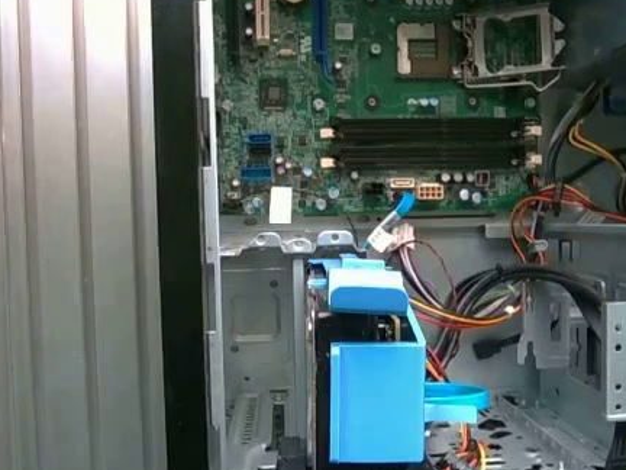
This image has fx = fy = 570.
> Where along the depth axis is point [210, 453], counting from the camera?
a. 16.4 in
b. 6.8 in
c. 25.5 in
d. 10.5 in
d. 10.5 in
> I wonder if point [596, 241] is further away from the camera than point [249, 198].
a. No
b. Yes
a. No
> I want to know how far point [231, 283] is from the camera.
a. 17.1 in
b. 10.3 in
a. 17.1 in
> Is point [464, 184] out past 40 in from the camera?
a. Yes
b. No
b. No
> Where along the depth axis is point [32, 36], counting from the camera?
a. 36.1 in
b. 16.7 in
b. 16.7 in
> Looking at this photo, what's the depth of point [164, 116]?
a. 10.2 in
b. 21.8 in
a. 10.2 in
